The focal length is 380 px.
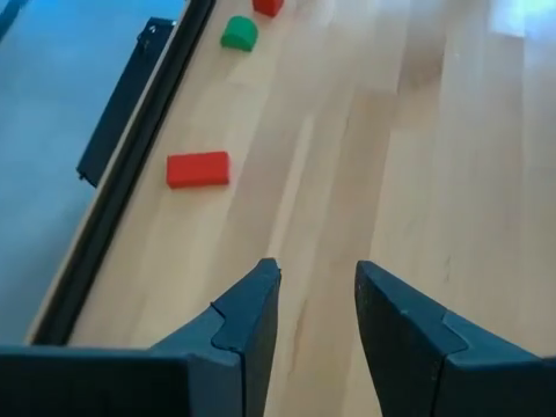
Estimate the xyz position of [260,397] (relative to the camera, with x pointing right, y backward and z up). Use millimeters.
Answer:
(-4, -75, -38)

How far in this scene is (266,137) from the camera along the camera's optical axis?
40.3cm

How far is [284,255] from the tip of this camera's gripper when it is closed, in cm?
24.4

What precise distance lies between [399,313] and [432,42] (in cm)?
47.1

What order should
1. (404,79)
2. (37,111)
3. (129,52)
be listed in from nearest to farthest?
(404,79), (37,111), (129,52)

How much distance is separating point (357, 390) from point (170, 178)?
25.5 cm

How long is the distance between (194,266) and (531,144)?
14.74 inches

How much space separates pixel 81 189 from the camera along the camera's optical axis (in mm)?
1291

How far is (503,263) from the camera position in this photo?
13.66 inches

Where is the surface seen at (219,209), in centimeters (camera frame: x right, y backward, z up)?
(-5.8, -37.1, -0.1)

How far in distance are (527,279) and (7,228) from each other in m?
1.436

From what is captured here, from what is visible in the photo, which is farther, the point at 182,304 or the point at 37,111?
the point at 37,111

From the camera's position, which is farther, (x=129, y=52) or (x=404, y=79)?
(x=129, y=52)

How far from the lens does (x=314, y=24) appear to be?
0.465m

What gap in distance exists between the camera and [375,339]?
0.086m

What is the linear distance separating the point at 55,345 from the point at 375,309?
324 mm

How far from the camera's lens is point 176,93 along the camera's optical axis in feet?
1.393

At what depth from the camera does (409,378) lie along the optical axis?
0.226ft

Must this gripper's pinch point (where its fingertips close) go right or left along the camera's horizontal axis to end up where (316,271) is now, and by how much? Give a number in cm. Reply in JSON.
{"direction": "right", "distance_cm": 2.4}

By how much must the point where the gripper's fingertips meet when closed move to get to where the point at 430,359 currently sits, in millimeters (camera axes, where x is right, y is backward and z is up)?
(13, 48, -4)

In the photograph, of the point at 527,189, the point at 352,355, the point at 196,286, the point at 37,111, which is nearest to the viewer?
the point at 352,355

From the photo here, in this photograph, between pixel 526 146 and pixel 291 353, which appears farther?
pixel 526 146

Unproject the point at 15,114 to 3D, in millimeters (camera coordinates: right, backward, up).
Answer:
(-989, -1421, 356)

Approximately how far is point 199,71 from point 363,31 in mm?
205

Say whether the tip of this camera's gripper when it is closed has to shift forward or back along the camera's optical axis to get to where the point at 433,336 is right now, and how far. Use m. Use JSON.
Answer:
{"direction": "back", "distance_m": 0.047}

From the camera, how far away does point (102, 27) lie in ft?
5.242

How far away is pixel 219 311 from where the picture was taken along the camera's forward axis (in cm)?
7.2
